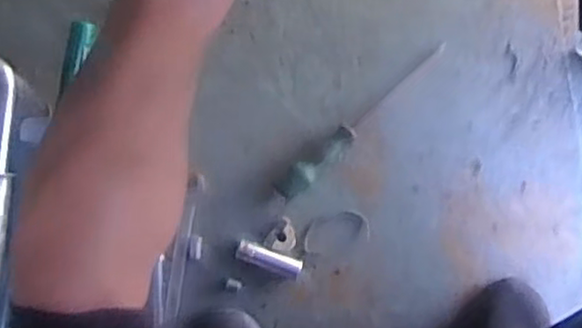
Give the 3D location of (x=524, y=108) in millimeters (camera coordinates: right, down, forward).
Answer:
(268, -63, 780)

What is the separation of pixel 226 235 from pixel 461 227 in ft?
0.910

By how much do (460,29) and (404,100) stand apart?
9.9 centimetres

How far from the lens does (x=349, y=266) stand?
0.803m

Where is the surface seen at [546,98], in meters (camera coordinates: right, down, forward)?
(0.292, -0.075, 0.777)

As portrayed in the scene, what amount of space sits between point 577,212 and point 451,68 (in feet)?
0.737

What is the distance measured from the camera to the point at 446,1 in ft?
2.537

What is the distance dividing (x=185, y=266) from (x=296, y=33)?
0.306m

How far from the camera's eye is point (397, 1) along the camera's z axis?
0.784 metres

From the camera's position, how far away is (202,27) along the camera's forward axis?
0.295 m

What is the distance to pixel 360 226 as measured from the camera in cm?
79.9

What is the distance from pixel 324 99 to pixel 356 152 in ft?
0.235

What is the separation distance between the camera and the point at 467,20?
2.532 feet

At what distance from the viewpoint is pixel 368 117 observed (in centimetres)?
78.8

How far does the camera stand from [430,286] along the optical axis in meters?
0.796

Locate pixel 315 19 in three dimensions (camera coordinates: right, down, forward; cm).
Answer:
(2.8, -16.5, 78.8)

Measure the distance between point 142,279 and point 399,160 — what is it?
448 millimetres

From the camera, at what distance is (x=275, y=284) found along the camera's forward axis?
2.642 ft
